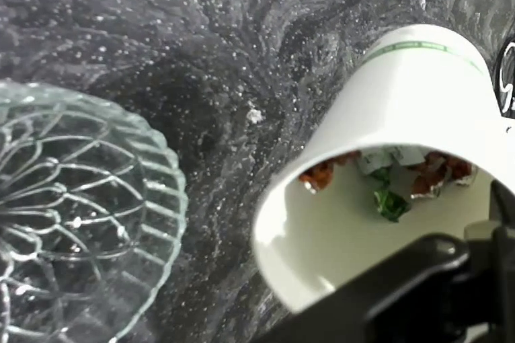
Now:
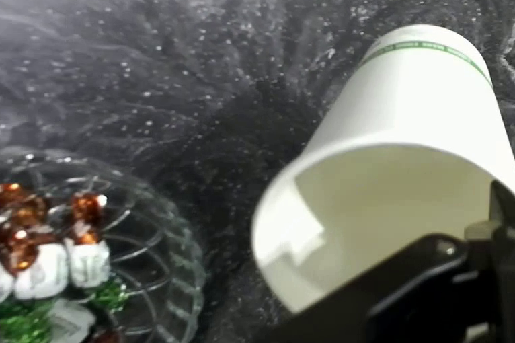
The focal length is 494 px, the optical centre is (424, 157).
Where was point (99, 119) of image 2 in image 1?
[53, 45]
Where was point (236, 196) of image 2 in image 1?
[184, 121]
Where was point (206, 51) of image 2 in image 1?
out of view
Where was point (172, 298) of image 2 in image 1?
[148, 222]
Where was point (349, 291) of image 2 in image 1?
on the gripper
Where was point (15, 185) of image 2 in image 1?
out of view
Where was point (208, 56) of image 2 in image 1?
out of view
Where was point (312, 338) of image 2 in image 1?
on the gripper
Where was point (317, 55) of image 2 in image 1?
out of view
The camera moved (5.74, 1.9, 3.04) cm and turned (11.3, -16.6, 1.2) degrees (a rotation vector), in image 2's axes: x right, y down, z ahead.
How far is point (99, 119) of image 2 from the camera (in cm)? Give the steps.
In image 1: (53, 45)
Lens distortion: small
Without the rotation = (53, 45) rotated by (-11.3, 16.6, -1.2) degrees = (245, 159)
Parallax in x = 245 − 99 = 146 px
Pixels from centre = 245 − 424 = -179 px
Depth = (focal length × move right − pixels from centre × move ahead) ÷ parallax = (494 × 5.74 − (-179) × 3.04) ÷ 146 = (2835.56 − (-544.16)) ÷ 146 = 3379.72 ÷ 146 = 23.1 cm
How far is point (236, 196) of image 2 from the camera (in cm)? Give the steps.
In image 1: (184, 121)
Lens distortion: small
Without the rotation = (184, 121) rotated by (-11.3, 16.6, -1.2) degrees = (343, 222)
Parallax in x = 343 − 236 = 107 px
Pixels from centre = 343 − 424 = -81 px
Depth = (focal length × move right − pixels from centre × move ahead) ÷ parallax = (494 × 5.74 − (-81) × 3.04) ÷ 107 = (2835.56 − (-246.24)) ÷ 107 = 3081.8 ÷ 107 = 28.8 cm
